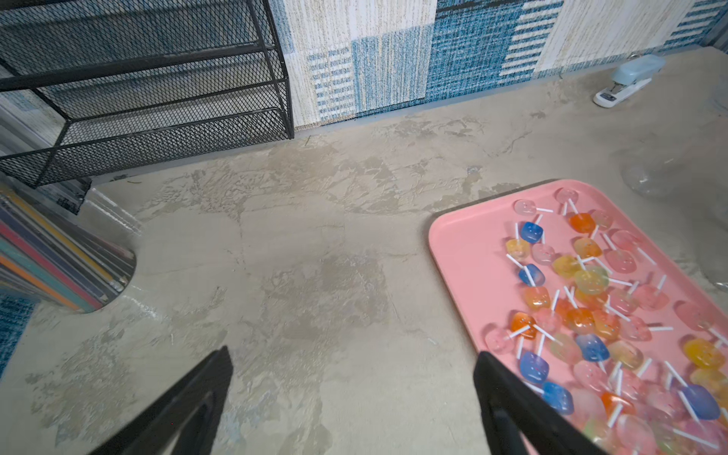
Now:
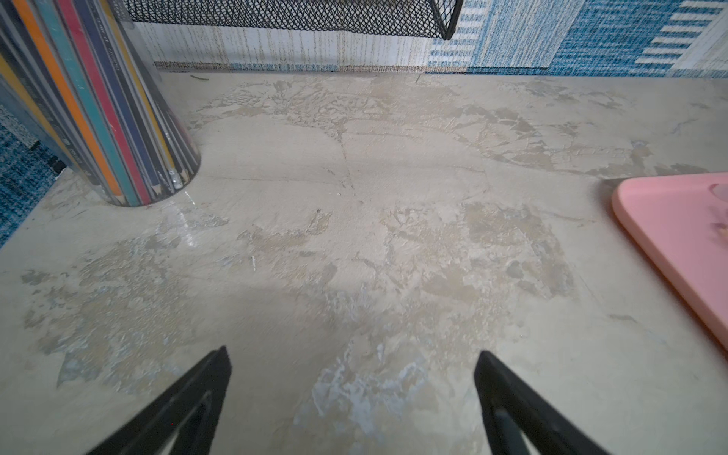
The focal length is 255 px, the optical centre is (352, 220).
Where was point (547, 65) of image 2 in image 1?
[423, 95]
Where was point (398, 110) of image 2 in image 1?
[287, 178]
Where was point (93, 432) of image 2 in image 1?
out of view
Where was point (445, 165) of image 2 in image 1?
[315, 226]
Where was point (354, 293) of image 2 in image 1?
[236, 348]
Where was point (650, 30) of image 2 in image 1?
[499, 51]
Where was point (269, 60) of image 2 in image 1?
[190, 147]
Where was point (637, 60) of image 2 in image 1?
[500, 74]
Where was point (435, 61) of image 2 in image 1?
[326, 116]
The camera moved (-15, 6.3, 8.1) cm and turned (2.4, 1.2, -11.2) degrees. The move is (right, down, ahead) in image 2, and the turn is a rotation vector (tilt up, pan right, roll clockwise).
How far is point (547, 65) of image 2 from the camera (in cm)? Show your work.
Same point in image 1: (423, 95)
Lens distortion: small, but non-square pixels can throw off triangulation
Depth ≈ 40.3 cm
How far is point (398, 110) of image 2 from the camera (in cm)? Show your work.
Same point in image 1: (287, 178)
Lens distortion: small
Corrected for the turn = (287, 178) rotated by (-2.4, -1.2, 11.2) degrees = (290, 176)
Disparity in x = 290 - 398 = -108 px
Pixels from centre = 290 - 352 = -62 px
Depth = (focal length × move right - pixels from centre × move ahead) / disparity = (255 × (-15) - (-62) × 8.1) / (-108) = (-3825 - (-502.2)) / (-108) = -3322.8 / (-108) = 30.8 cm
